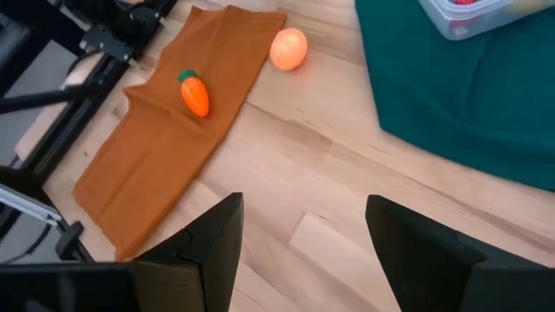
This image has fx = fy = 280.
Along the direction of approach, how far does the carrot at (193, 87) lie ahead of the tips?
approximately 352 mm
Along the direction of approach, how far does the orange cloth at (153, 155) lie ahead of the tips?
approximately 338 mm
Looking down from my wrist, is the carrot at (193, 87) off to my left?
yes
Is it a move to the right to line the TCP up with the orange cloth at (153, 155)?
no
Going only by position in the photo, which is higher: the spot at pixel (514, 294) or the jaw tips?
the jaw tips
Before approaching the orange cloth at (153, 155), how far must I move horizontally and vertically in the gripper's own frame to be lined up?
212 mm to the left, then 102 mm down
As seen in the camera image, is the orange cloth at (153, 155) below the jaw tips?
no
